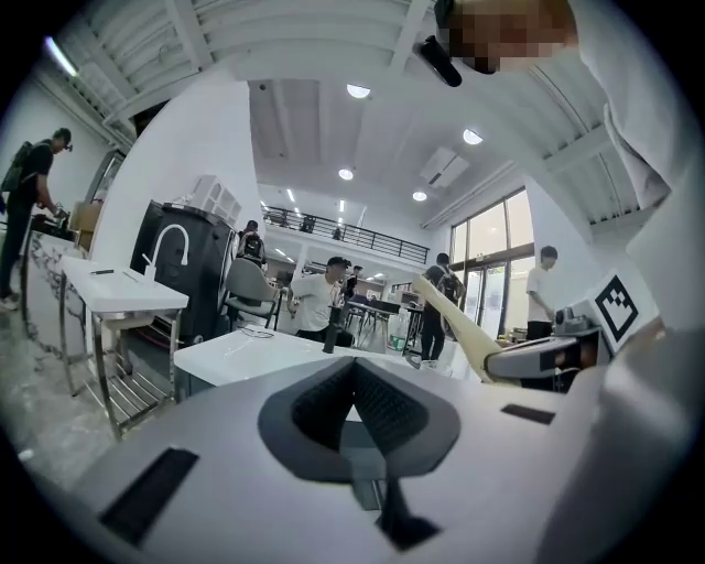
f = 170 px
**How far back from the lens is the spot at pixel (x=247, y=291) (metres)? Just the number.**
1.09

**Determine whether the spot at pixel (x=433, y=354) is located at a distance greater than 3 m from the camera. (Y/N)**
N

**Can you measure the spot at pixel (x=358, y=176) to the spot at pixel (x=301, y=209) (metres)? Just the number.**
2.78

